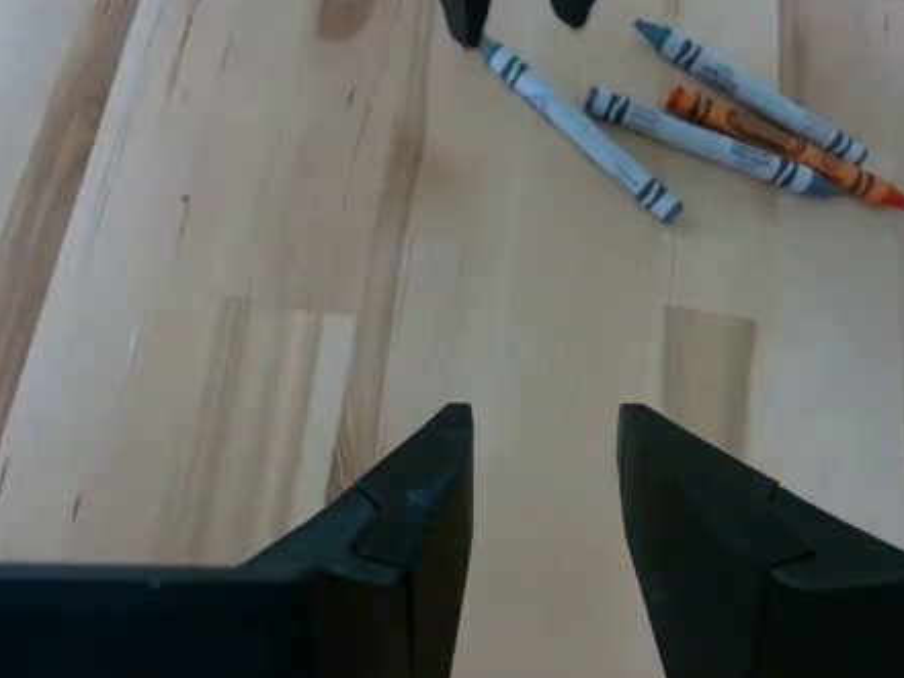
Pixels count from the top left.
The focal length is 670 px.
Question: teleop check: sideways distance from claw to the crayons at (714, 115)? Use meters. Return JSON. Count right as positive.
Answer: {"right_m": 0.065}

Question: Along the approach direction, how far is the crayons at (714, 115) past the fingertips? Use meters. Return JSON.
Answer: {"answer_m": 0.139}

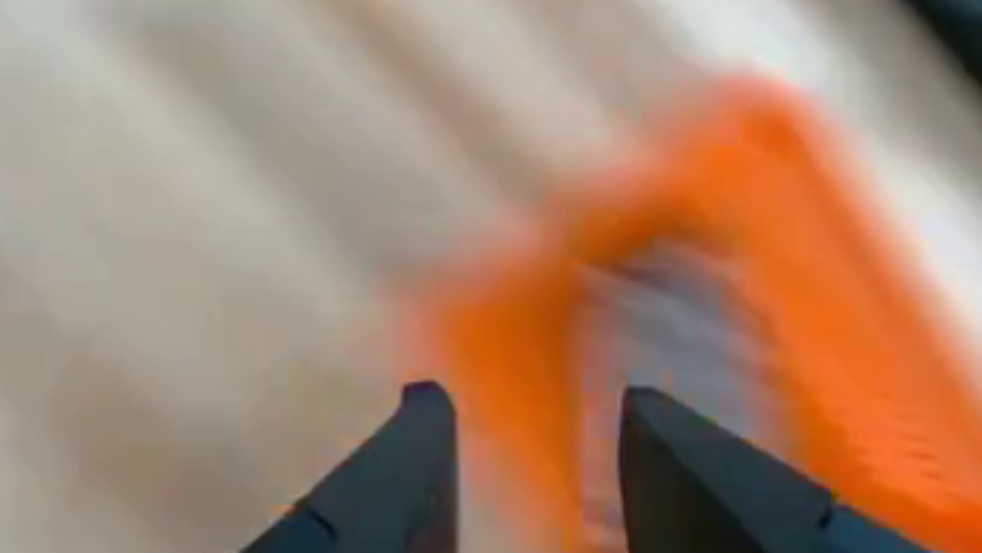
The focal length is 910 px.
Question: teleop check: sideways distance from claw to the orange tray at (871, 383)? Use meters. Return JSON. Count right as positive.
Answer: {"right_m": 0.103}

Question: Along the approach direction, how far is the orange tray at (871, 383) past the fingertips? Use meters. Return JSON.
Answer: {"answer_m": 0.134}

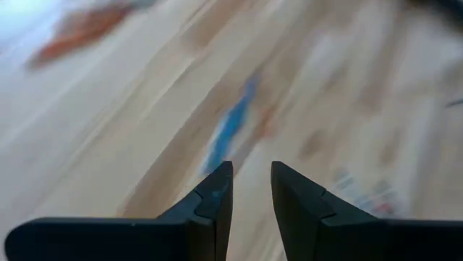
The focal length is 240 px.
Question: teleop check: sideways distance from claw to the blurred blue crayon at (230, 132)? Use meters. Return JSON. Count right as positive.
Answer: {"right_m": -0.014}

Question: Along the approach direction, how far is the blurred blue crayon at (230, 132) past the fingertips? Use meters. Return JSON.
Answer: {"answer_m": 0.181}

